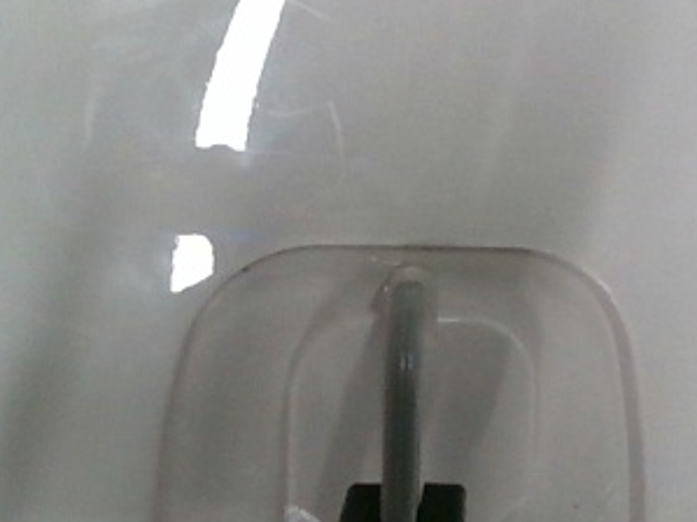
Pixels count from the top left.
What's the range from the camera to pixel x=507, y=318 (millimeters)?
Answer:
187
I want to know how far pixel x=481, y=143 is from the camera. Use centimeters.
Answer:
18.1
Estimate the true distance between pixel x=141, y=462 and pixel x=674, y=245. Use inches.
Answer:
4.6
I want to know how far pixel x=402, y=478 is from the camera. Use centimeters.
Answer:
15.6
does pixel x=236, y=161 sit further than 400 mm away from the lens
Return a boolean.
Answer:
False
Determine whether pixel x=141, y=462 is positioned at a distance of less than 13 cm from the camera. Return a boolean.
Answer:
False
